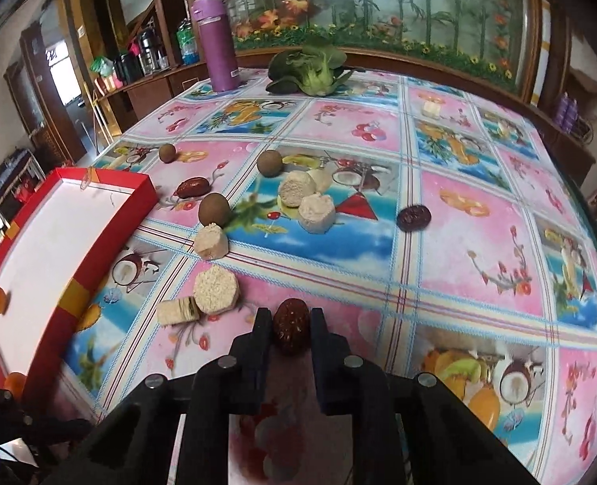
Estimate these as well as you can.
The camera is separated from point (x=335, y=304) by 13.3cm.
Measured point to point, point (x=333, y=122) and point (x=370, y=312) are 23.5cm apart.
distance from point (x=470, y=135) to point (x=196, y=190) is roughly 36.7cm
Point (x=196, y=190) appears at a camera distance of 19.4cm.
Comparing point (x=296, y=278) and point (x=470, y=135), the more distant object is point (x=470, y=135).
